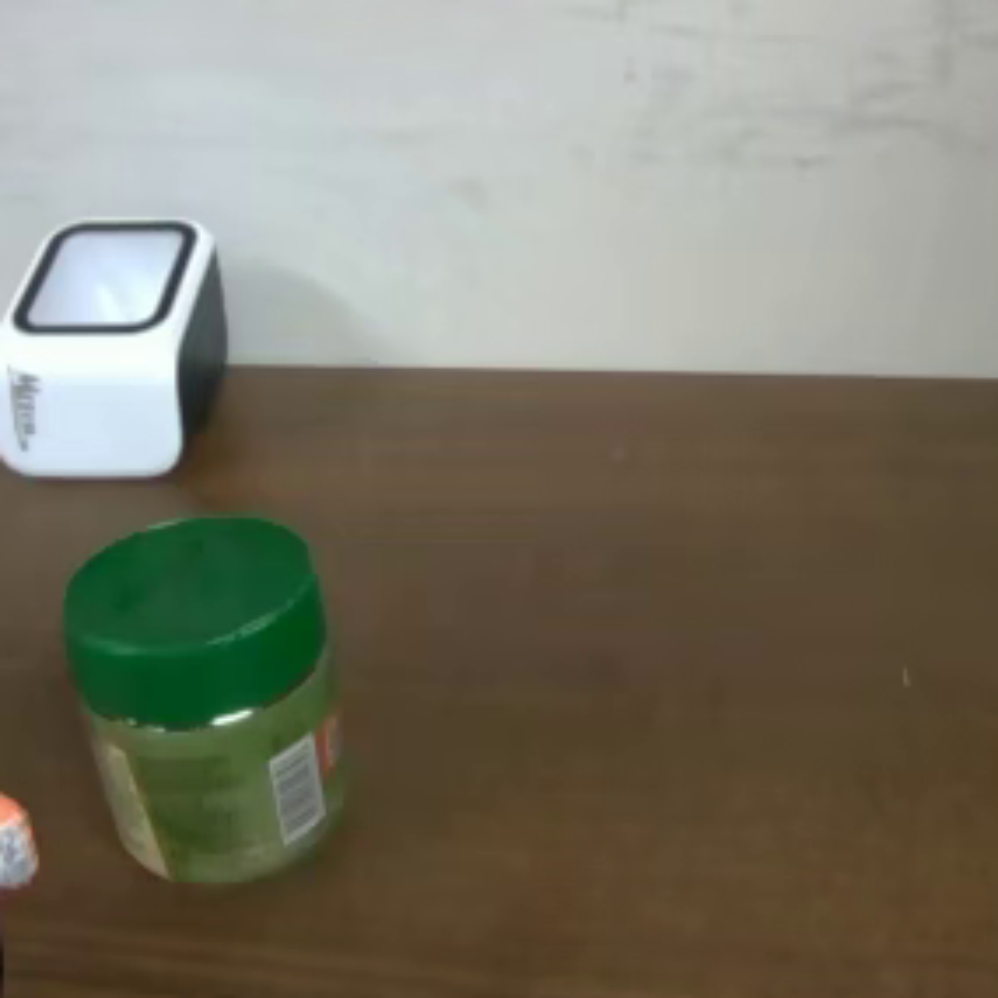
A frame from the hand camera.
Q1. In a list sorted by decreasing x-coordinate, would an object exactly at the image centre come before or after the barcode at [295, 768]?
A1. before

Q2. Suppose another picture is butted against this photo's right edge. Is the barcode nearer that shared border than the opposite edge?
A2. no

